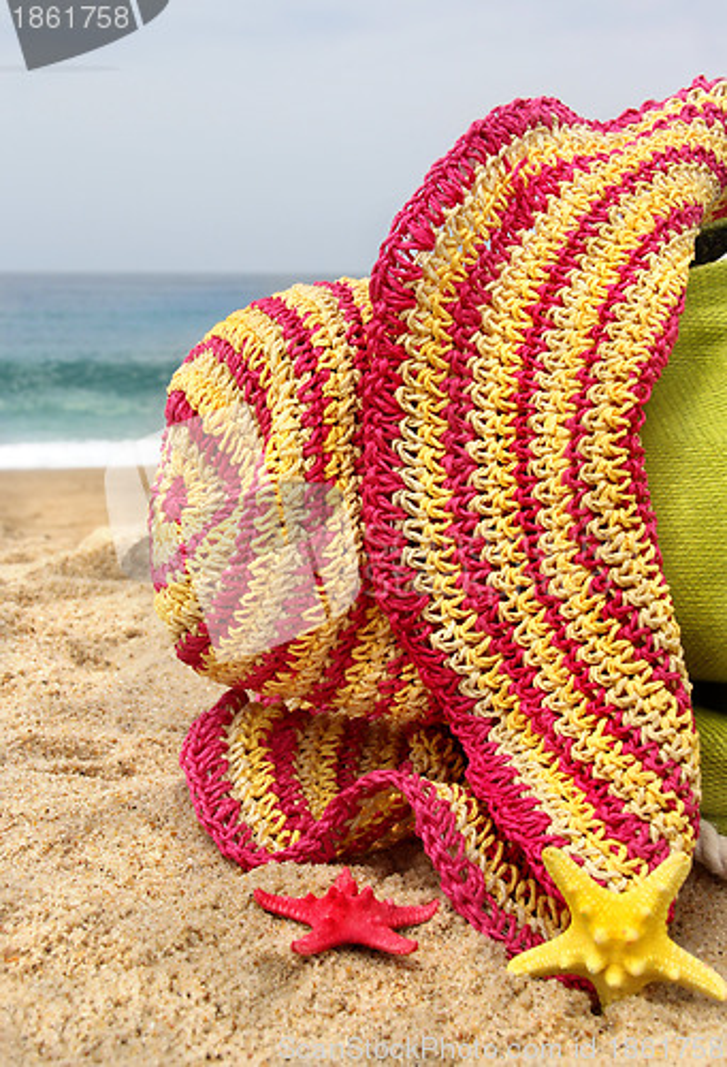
### From where this photo was taken, how far away is the surface at (99, 856) in inches? Return JSON.
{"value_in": 27.2}

### Depth estimate for the red starfish at (348, 918), please. Answer in inches. Return JSON.
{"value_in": 24.5}

### Compute the norm of the vector from the surface at (576, 218) to the red starfish at (348, 918). Answer in inches. Return JSON.
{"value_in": 12.4}

### Give me the direct distance from the surface at (99, 856) to the surface at (557, 173). Answer in inches. Return JSON.
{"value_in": 14.6}

### Can you tell if the surface at (557, 173) is more than 10 inches away from the camera? Return JSON.
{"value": true}

